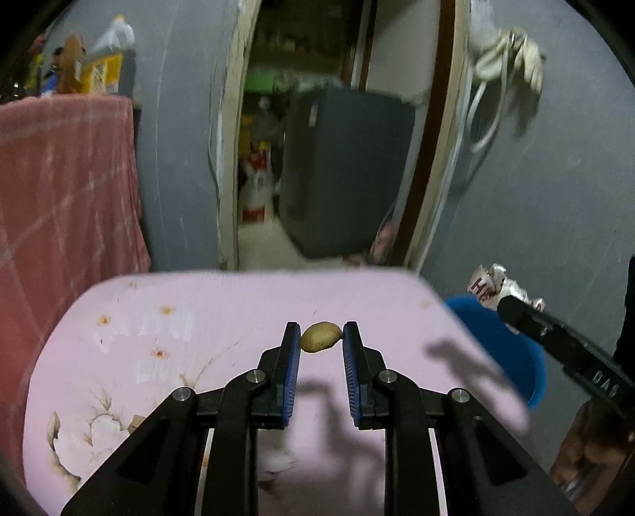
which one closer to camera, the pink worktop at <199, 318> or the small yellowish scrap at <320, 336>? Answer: It's the small yellowish scrap.
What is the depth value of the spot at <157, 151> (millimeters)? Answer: It's roughly 440 millimeters from the lens.
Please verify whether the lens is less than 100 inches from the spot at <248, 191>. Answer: yep
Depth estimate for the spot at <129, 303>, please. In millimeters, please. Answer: About 185 millimeters.
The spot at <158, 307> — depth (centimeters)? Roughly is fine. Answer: Close to 20 centimeters.
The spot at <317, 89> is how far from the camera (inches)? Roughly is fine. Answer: That's 33 inches.
